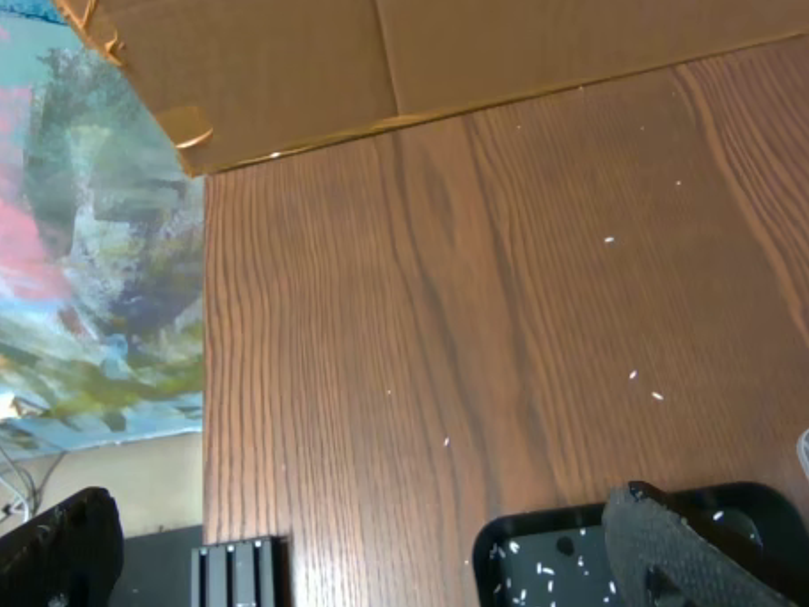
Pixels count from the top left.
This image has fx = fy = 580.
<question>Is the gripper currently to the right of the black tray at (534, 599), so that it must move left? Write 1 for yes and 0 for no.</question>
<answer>0</answer>
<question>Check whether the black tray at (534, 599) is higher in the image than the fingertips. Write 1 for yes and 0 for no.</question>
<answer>0</answer>
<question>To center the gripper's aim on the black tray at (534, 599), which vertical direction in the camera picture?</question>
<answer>down</answer>
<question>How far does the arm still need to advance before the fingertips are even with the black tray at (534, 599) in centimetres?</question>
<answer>17.7</answer>
